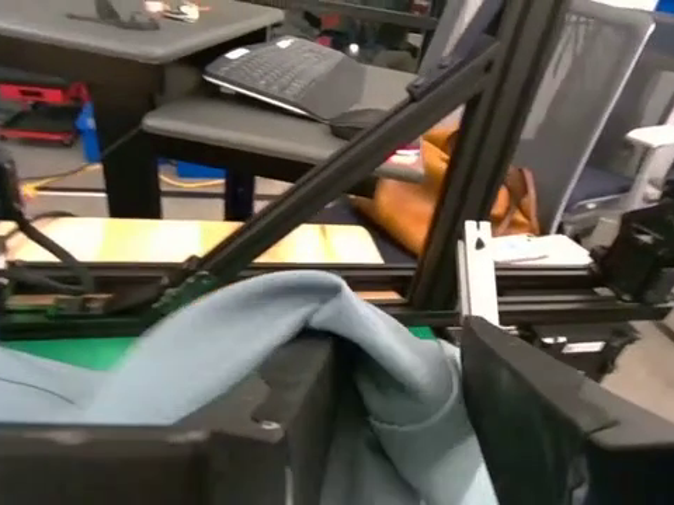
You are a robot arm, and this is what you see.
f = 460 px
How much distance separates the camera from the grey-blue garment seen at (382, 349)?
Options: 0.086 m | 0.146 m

0.086 m

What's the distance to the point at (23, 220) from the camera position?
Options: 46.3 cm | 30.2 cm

30.2 cm

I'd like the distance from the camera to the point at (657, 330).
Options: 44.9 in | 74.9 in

74.9 in

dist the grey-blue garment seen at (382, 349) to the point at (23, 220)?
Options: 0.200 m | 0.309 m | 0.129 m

0.309 m

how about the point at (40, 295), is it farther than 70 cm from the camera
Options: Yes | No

No

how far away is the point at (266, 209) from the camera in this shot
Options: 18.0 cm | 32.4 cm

32.4 cm

